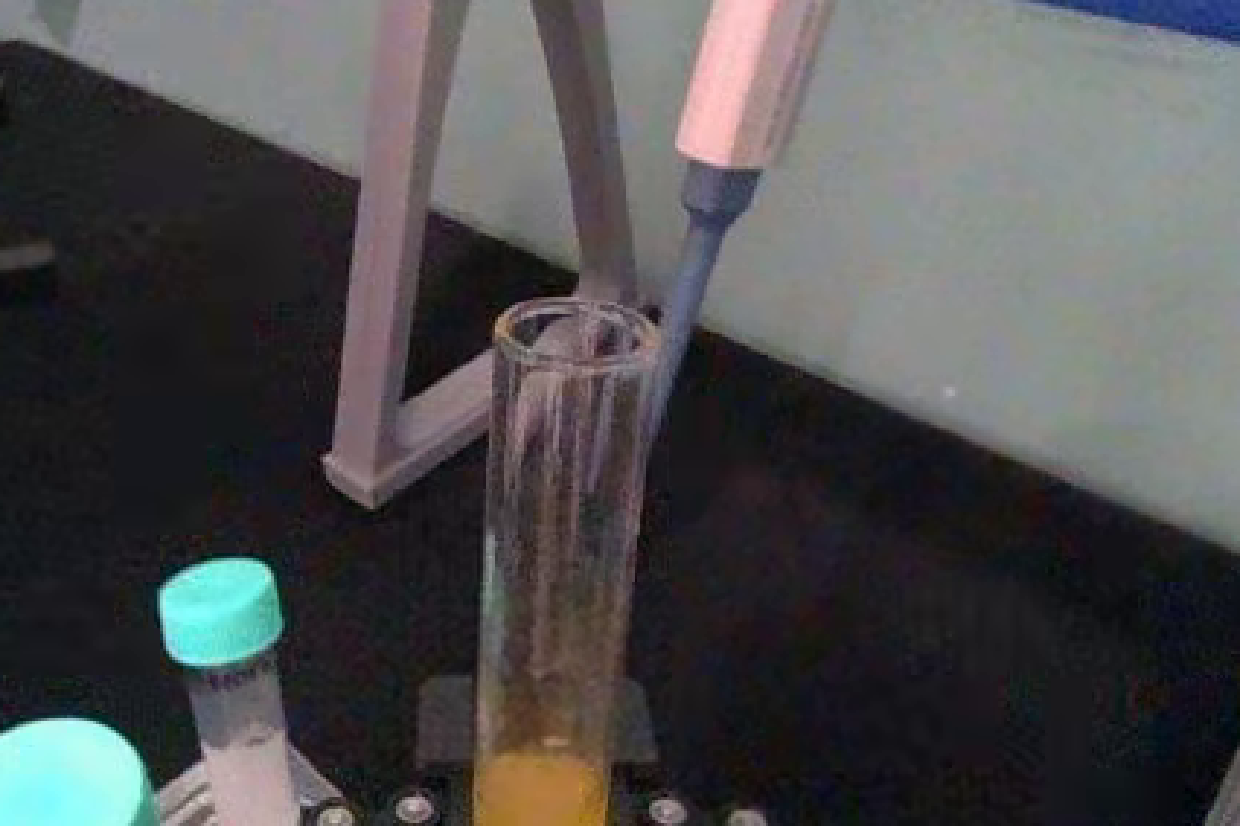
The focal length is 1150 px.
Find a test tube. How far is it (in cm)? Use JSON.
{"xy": [592, 379], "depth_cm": 10.9}
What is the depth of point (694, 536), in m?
0.392
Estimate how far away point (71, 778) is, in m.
0.178
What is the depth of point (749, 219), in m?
0.459
